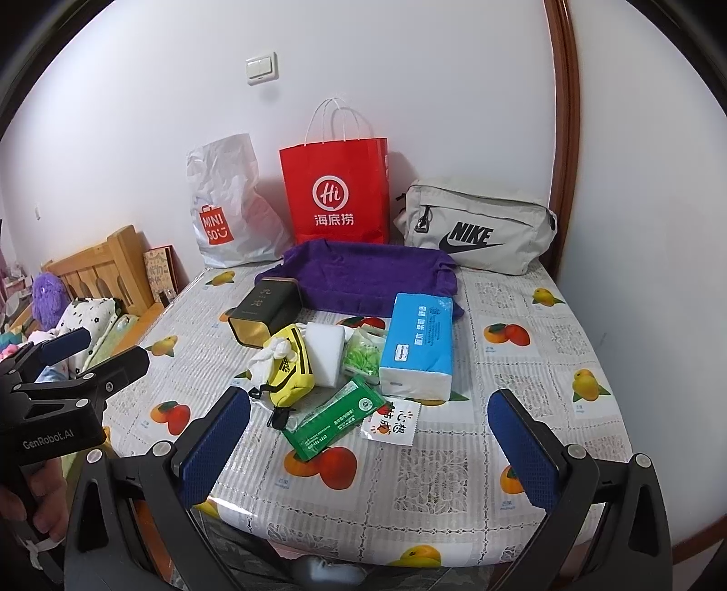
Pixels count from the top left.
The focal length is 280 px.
[request] Pick the nearer of the purple fabric tray near (x=346, y=277) and the white foam block near (x=324, y=339).
[reply] the white foam block
[request] Could you tell me the width of the white foam block near (x=324, y=339) (cm)?
[reply] roughly 4.4 centimeters
[request] What's the overall length of the white foam block near (x=324, y=339) (cm)?
[reply] roughly 8.1 centimeters
[request] How wide is the blue tissue pack near (x=415, y=368) where the fingers would close on it (cm)?
[reply] roughly 8.4 centimeters
